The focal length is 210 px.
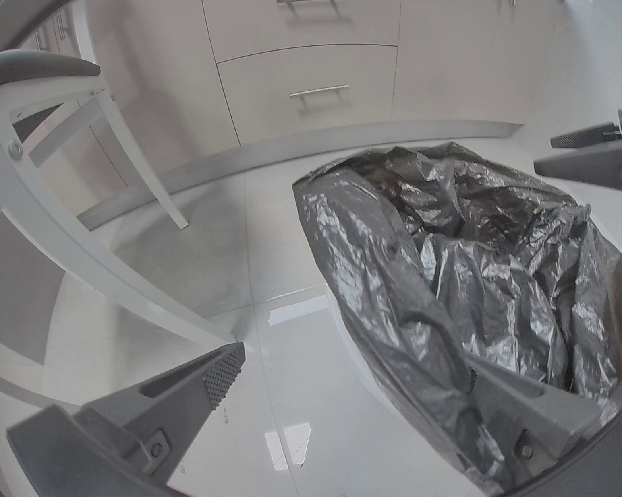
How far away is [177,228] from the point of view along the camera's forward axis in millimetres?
541

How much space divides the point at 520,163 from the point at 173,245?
130.3 centimetres

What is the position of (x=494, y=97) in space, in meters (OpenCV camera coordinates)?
(0.672, -0.580, 0.484)

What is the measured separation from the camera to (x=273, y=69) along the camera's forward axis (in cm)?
39.8

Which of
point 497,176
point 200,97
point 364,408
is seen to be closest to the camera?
point 497,176

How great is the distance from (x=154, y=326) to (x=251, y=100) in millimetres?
565

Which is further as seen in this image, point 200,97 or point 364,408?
point 200,97

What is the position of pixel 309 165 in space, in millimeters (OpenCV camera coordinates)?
(-7, -265, 638)

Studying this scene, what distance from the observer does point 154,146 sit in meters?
0.46

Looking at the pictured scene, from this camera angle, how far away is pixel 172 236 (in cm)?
52.4

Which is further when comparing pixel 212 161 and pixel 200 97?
pixel 212 161

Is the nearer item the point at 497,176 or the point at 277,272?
the point at 497,176

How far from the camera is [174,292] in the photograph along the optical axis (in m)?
0.42

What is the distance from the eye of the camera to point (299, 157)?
0.67 meters

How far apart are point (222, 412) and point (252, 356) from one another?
10.7 cm

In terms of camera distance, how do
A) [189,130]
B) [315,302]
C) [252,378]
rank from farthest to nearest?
[189,130] > [315,302] > [252,378]

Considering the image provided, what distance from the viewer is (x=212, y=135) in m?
0.49

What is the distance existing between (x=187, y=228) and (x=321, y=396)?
51.8 centimetres

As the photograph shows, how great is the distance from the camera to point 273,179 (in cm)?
61.2

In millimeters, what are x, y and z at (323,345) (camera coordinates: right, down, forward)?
(18, 158, 320)

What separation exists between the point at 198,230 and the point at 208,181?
0.23 metres

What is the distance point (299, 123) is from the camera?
52.2 centimetres

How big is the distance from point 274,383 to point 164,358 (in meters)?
0.23
